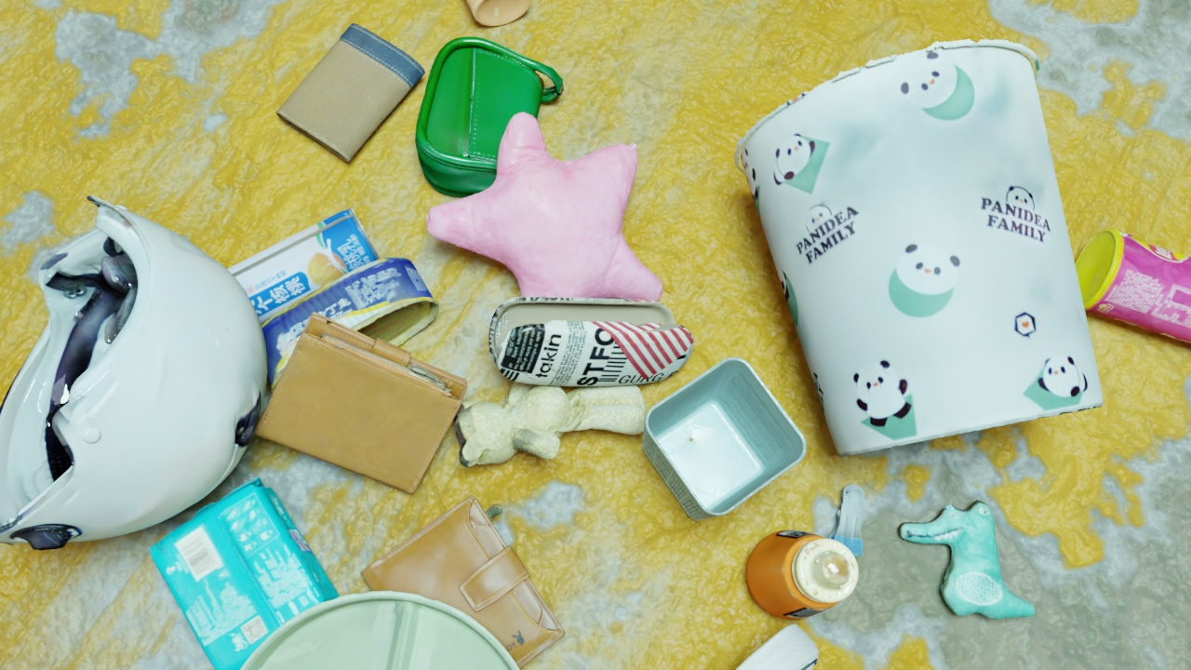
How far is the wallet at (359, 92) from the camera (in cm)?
78.2
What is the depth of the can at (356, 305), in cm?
69.4
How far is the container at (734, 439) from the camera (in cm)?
65.1
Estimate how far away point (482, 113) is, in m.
0.725
